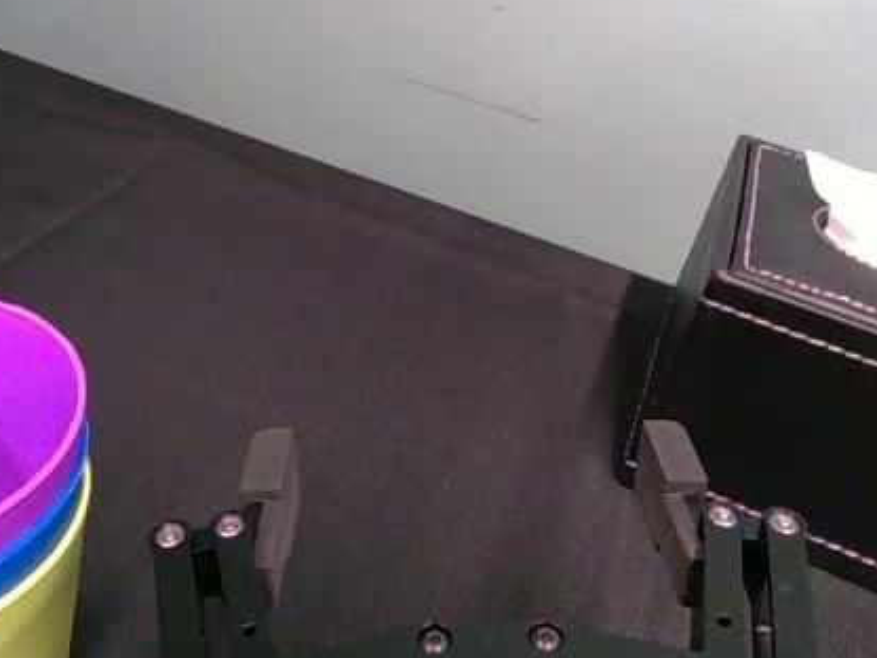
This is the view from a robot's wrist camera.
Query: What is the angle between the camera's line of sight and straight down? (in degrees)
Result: 52°
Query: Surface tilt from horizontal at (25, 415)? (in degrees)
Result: 85°
